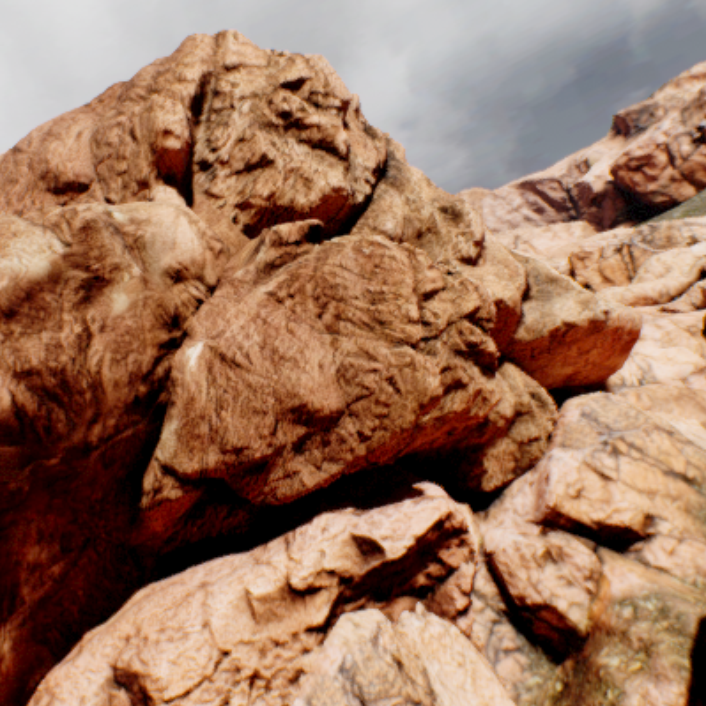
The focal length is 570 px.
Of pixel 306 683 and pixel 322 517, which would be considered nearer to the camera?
pixel 306 683

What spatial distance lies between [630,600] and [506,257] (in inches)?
540

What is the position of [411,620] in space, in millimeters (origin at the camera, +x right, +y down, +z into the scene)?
(1946, 9571, 22839)

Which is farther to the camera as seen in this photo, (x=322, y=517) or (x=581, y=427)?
(x=581, y=427)

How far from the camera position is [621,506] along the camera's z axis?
23938 mm

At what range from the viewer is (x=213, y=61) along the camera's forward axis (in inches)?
1023

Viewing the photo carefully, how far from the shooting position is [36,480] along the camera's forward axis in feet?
51.0

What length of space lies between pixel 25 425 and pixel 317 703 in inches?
477

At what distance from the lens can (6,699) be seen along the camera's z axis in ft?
53.5

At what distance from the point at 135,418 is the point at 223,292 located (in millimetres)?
5930

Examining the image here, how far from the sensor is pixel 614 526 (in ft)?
78.2

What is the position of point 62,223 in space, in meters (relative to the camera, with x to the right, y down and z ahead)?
(-9.40, -4.15, 16.94)

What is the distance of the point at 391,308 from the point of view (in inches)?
838

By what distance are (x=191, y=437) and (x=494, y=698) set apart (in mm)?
14193

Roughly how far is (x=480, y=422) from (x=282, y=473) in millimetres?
10234

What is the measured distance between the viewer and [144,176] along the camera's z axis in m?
22.9

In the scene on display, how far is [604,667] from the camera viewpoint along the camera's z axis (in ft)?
69.0

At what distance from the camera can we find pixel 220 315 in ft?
67.3

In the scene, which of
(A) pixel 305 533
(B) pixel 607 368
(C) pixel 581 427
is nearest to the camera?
(A) pixel 305 533

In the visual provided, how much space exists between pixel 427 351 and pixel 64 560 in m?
14.3

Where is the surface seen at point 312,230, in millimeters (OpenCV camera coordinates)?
(-1778, -5246, 23571)

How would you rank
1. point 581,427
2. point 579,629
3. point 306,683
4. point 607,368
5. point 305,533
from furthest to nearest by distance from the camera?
point 607,368 > point 581,427 > point 579,629 > point 305,533 > point 306,683

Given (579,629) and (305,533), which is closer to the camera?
(305,533)
